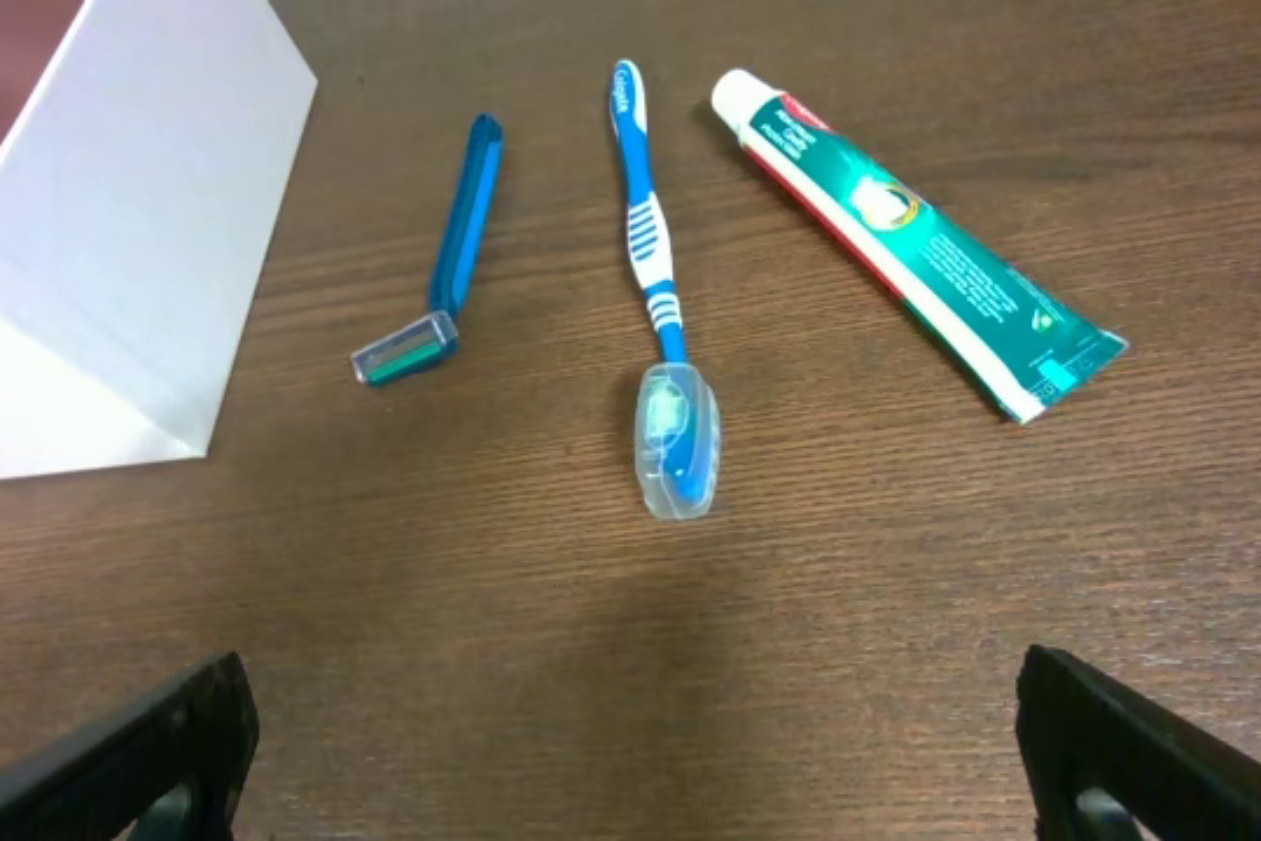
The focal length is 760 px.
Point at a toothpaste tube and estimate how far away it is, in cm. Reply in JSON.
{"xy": [1030, 349], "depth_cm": 19.1}
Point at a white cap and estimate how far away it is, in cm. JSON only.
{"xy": [741, 94], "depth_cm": 24.3}
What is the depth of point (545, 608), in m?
0.194
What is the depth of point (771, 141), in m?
0.233
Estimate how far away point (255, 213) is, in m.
0.285
